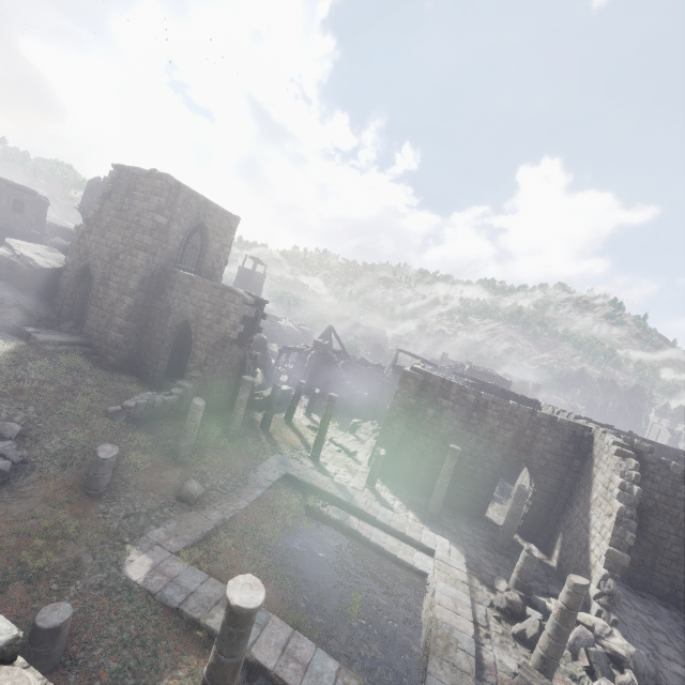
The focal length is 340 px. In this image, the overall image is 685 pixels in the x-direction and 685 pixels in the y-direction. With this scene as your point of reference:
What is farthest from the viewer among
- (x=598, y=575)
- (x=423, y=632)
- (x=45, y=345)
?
(x=45, y=345)

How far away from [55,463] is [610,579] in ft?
66.1

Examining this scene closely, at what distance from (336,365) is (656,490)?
22.9 meters

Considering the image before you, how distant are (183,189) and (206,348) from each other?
880 centimetres

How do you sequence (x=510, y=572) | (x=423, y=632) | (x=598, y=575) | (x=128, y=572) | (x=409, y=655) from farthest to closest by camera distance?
(x=510, y=572) → (x=598, y=575) → (x=423, y=632) → (x=409, y=655) → (x=128, y=572)

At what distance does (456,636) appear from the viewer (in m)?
10.3

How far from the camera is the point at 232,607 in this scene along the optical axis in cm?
487

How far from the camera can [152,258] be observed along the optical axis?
60.0ft

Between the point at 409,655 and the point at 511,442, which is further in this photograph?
the point at 511,442

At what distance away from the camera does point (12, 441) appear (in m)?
10.4

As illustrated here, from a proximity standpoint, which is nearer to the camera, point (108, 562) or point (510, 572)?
point (108, 562)

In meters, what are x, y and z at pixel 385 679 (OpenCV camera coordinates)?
(1.12, 8.69, 8.84)

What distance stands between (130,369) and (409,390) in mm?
15932

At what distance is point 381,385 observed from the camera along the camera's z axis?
37.3 m

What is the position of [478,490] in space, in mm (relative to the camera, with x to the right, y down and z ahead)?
(7819, 8494, 19625)

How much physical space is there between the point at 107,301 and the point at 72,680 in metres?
16.8

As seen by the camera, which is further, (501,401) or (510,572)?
(501,401)

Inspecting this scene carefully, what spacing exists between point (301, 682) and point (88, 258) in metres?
21.6

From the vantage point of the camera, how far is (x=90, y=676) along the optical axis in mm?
6531

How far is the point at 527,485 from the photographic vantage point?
19.3m

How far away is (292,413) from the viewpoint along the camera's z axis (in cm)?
2392

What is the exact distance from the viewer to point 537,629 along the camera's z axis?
37.3ft

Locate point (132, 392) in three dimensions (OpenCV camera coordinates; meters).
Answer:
(-10.02, 2.37, 16.31)
